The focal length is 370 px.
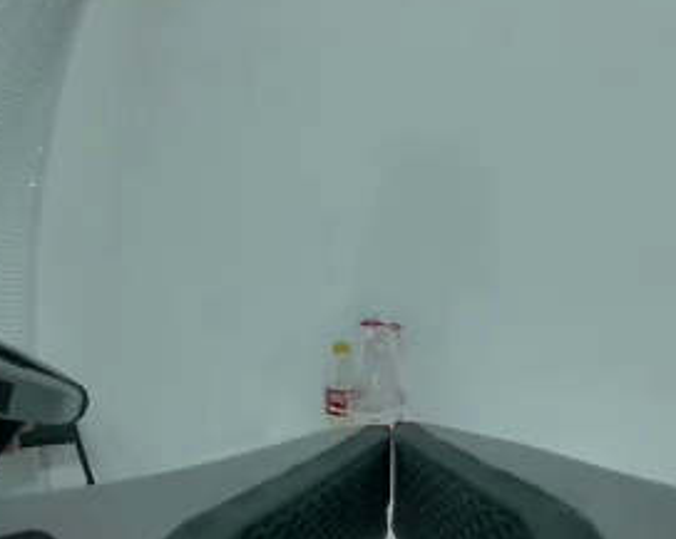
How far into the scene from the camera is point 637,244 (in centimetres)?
42.5

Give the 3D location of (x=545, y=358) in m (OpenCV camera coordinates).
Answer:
(0.303, 0.138, 0.499)

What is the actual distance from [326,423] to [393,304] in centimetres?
27.4

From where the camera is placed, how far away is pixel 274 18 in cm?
85.2

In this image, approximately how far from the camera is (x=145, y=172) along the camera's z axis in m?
1.12

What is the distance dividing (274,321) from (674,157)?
769 mm

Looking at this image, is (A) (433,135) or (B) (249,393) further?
(B) (249,393)

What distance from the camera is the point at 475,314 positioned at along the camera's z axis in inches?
22.08

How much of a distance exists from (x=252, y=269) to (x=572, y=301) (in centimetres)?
63.2

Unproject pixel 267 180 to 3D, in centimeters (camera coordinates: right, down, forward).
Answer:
(-15.9, -19.5, 81.7)

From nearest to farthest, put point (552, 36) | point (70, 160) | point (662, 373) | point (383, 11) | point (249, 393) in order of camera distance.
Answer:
1. point (662, 373)
2. point (552, 36)
3. point (383, 11)
4. point (249, 393)
5. point (70, 160)

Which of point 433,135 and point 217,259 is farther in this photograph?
point 217,259

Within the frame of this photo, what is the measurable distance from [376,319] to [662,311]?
45.4 centimetres

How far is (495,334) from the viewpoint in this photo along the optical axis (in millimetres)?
543

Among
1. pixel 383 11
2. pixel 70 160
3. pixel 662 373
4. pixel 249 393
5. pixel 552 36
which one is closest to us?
pixel 662 373

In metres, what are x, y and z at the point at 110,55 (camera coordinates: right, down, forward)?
(-0.921, -0.813, 1.265)

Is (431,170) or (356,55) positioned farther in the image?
(356,55)

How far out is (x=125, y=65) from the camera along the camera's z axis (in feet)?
4.23

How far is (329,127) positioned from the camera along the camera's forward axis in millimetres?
729

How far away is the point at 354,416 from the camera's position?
586mm

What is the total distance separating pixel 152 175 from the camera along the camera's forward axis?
109.3 centimetres

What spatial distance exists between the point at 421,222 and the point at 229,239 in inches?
18.49

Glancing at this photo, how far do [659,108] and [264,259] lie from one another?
775 millimetres
